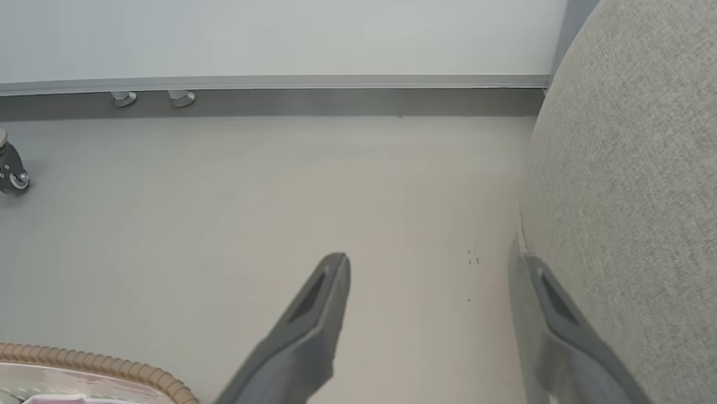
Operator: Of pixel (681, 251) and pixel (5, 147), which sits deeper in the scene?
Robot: Pixel (5, 147).
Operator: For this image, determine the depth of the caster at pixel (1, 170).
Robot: 0.577 meters.
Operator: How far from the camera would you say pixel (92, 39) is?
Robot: 0.586 meters.
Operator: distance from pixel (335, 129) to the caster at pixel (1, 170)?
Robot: 0.424 meters.
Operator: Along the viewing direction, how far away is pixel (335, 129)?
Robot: 0.634 meters.
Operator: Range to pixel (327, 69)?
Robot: 0.581 meters.
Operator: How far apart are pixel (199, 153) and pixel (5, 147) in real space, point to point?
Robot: 0.230 meters.
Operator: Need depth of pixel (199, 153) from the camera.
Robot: 0.627 meters.
